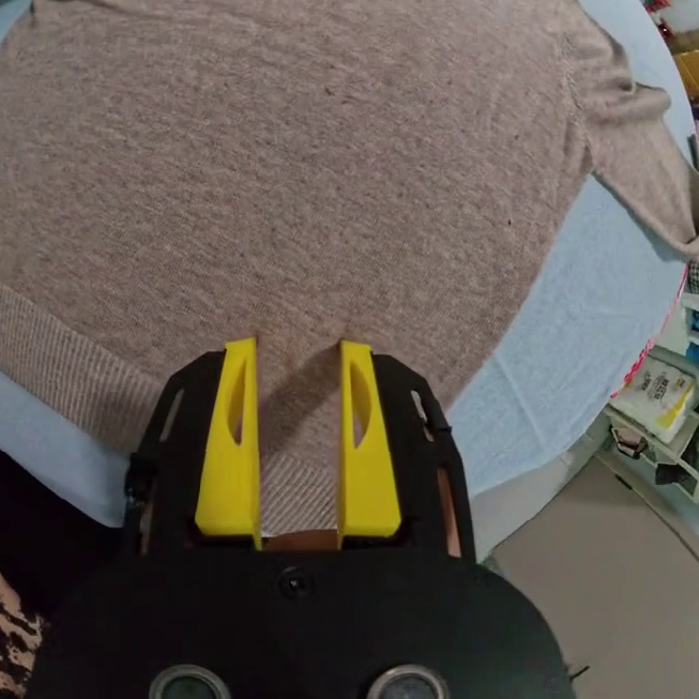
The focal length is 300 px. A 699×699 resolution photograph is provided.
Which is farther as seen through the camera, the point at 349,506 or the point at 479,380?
the point at 479,380

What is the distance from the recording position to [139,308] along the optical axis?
138mm

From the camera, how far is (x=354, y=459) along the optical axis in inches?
2.86

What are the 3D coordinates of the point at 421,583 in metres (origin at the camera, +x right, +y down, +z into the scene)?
(0.015, 0.043, 0.045)

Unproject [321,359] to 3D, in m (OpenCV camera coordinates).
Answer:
(-0.015, 0.005, 0.163)

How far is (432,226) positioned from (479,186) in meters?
0.039

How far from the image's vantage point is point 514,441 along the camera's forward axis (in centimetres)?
20.9

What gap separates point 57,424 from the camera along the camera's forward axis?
150mm

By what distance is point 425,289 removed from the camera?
16.1cm

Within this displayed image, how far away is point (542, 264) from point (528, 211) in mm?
34

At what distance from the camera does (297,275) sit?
0.484 feet

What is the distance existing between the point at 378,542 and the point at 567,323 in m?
0.206

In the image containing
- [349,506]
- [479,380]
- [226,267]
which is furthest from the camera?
[479,380]

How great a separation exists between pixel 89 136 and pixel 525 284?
0.274m

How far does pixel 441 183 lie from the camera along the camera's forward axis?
144mm

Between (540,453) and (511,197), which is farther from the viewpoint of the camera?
(540,453)

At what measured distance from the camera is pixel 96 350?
139 mm

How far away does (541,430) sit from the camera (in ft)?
0.695

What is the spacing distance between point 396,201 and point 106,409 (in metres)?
0.217

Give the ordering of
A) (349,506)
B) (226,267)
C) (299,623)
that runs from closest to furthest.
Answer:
1. (299,623)
2. (349,506)
3. (226,267)

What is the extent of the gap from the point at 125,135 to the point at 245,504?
187 millimetres

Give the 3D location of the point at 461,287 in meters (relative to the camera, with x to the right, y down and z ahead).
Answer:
(0.064, -0.035, 0.164)
